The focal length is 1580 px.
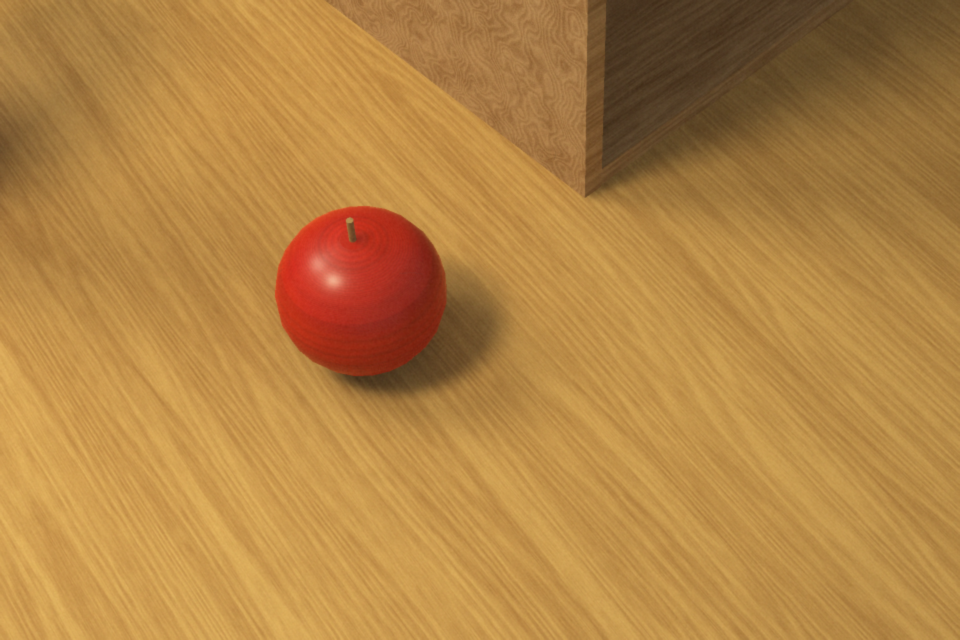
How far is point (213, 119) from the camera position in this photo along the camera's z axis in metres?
0.660

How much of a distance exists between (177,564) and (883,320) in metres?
0.269

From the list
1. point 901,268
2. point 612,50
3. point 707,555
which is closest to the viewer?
point 707,555

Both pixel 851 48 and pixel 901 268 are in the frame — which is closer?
pixel 901 268

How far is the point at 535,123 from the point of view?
0.621m

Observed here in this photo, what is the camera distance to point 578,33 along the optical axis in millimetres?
560

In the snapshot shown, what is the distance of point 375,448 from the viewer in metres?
0.557

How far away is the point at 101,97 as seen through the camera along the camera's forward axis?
67.1 cm

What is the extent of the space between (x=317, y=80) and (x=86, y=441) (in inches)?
7.66

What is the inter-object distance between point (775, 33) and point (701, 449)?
20.6 cm

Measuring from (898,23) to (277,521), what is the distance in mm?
346

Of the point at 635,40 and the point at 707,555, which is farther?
the point at 635,40

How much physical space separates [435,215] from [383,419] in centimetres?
9.8

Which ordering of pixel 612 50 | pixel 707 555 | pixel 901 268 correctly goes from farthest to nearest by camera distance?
pixel 612 50 → pixel 901 268 → pixel 707 555

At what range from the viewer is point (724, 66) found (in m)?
0.653

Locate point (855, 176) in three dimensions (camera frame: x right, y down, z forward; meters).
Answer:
(0.149, -0.057, 0.625)

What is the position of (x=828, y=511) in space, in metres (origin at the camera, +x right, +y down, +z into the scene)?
(0.118, 0.065, 0.534)

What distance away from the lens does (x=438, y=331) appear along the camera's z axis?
1.928ft

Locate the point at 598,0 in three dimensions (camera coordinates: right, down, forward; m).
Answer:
(0.041, -0.111, 0.548)

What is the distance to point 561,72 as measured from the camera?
0.584 meters

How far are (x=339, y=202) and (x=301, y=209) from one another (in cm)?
1.5

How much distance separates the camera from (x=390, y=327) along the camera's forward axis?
0.540m
